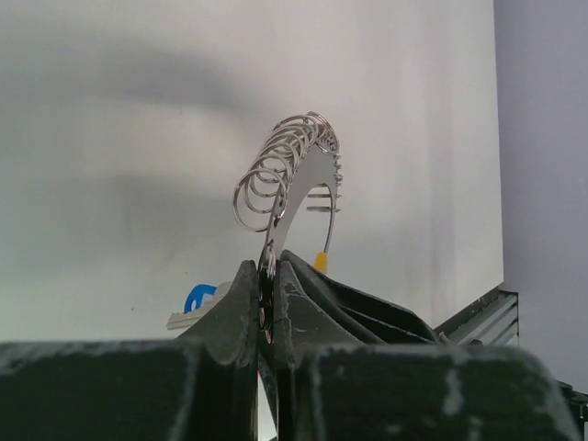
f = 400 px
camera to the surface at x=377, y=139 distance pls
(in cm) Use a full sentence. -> The camera is separated from the surface at x=377, y=139 by 39.3 centimetres.
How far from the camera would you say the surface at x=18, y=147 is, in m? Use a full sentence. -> The distance from the camera to the surface at x=18, y=147 is 0.171 metres.
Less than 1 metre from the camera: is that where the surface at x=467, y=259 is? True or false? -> True
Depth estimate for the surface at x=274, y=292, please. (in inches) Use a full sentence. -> The camera is separated from the surface at x=274, y=292 by 4.4 inches.
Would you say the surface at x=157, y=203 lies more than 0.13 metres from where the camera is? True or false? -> True
